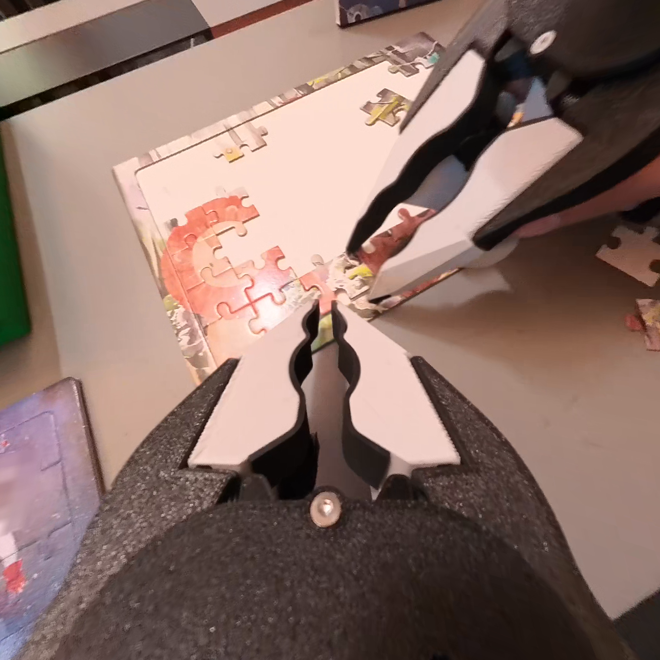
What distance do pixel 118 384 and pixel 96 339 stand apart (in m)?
0.036

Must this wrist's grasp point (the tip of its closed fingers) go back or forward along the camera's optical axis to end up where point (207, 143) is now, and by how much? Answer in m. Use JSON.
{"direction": "forward", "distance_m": 0.074}

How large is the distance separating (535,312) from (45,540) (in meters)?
0.286

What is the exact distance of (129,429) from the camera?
0.512 ft

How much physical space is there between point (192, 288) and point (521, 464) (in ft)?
0.623

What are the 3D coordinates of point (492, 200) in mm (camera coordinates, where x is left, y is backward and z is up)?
(-60, -103, 48)

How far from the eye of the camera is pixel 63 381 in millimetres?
163

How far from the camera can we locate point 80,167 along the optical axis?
8.93 inches

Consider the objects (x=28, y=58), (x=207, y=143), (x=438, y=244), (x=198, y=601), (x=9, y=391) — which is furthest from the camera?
(x=28, y=58)

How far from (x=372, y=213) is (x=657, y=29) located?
0.105 meters

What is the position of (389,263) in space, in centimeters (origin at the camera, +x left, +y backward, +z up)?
(-3.0, -13.9, 3.3)

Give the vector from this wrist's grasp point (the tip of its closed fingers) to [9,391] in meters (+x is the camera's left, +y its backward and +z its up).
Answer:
(0.194, -0.015, -0.052)

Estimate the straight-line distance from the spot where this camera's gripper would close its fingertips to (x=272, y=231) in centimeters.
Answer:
8.0

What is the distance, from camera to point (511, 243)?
0.138 meters

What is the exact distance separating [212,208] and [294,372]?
0.172 meters

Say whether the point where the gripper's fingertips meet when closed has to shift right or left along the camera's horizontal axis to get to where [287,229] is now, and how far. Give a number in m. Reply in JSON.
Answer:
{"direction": "left", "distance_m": 0.030}

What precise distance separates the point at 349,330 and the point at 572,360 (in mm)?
135

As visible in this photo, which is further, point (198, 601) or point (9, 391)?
point (9, 391)

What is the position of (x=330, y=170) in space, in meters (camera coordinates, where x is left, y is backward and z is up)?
(0.000, -0.209, 0.121)

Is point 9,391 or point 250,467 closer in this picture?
point 250,467

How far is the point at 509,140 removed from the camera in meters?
0.100

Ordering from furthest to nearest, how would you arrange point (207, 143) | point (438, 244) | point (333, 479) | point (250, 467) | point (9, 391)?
point (207, 143)
point (9, 391)
point (333, 479)
point (438, 244)
point (250, 467)

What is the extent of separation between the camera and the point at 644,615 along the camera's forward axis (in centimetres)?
11.5

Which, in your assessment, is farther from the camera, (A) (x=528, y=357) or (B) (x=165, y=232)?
(B) (x=165, y=232)

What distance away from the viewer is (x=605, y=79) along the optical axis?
3.22 inches

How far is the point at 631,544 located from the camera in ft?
0.410

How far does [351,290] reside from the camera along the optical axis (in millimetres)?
174
